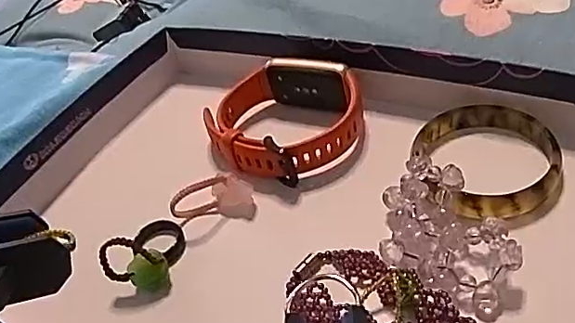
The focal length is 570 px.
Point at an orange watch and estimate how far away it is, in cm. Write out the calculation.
Position in the image: (287, 81)
Endpoints: (227, 163), (354, 74)
Apparent size = √((354 − 227)² + (163 − 74)²) = 155 px
Physical size ≈ 6.8 cm
Distance = focal length × physical size / apparent size = 570 × 6.8 / 155 = 25.0 cm
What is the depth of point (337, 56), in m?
0.264
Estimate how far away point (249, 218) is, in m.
0.227
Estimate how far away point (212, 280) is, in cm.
20.7
